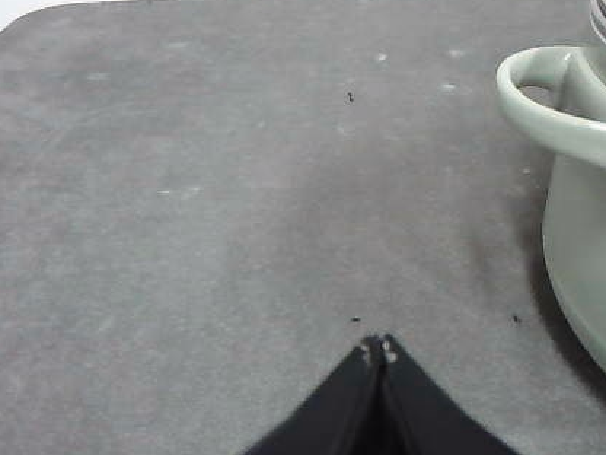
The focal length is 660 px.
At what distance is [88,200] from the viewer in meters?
0.41

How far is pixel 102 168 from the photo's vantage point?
1.442ft

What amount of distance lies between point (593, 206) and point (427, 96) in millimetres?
294

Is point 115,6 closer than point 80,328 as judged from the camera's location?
No

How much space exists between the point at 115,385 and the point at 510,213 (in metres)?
0.22

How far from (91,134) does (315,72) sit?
0.592 feet

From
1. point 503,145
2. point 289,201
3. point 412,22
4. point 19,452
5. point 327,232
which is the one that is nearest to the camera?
point 19,452

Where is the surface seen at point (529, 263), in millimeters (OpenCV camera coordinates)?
(113, 18, 322)

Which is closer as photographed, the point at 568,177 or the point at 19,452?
the point at 568,177

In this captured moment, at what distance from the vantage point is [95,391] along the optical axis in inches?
11.20

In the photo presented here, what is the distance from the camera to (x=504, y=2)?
25.92 inches

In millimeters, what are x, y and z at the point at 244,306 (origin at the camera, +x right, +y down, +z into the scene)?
(-28, 38, 318)

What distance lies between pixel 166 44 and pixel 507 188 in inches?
14.75

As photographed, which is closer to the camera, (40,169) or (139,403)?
(139,403)

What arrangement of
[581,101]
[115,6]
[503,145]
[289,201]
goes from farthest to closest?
[115,6], [503,145], [289,201], [581,101]

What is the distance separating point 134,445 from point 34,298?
0.11m

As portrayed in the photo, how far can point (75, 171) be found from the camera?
44.1 cm

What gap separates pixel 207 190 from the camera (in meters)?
0.41

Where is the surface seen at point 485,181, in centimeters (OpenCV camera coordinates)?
(11.0, -2.8, 38.9)

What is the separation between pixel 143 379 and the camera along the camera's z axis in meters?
0.29

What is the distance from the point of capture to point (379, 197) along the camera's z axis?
0.38m

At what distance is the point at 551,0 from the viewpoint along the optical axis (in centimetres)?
65.3

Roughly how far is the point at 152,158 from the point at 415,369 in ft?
1.18
